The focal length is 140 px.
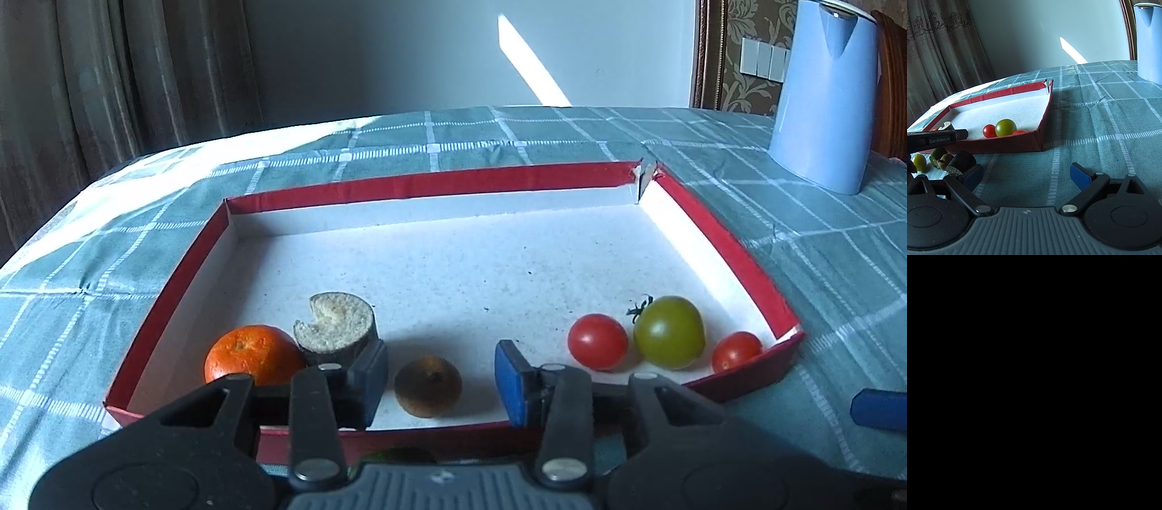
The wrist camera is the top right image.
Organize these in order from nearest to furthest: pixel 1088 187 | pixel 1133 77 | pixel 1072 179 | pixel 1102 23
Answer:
pixel 1088 187 → pixel 1072 179 → pixel 1133 77 → pixel 1102 23

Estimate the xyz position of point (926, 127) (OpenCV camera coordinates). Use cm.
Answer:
(-28.6, -0.1, 31.1)

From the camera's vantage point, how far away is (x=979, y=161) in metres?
0.207

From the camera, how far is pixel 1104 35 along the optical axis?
753 millimetres

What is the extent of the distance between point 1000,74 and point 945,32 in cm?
66.1

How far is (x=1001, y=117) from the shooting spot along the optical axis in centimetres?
30.5

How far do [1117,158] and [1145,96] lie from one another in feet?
0.648

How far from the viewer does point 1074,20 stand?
0.784 meters

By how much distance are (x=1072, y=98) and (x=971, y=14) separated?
55.35 inches

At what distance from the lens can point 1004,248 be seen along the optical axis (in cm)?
3.4

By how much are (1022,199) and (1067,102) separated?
21.0 centimetres

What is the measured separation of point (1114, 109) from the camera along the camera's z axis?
230 mm

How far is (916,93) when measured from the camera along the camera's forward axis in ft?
2.547

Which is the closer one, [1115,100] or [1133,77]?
[1115,100]

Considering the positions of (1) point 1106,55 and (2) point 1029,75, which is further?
(1) point 1106,55

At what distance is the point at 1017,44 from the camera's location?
1.068 metres

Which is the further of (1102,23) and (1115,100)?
(1102,23)

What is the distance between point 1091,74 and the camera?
1.341ft

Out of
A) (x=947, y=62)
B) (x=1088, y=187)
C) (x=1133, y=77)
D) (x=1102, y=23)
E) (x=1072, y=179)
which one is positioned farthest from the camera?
(x=947, y=62)

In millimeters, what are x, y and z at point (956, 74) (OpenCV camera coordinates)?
(-599, -421, 979)

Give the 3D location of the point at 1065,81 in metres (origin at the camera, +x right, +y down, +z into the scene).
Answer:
(0.090, -0.131, 0.398)

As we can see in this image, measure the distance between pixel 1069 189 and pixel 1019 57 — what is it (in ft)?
3.942

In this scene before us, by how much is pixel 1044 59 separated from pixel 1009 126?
3.312 feet
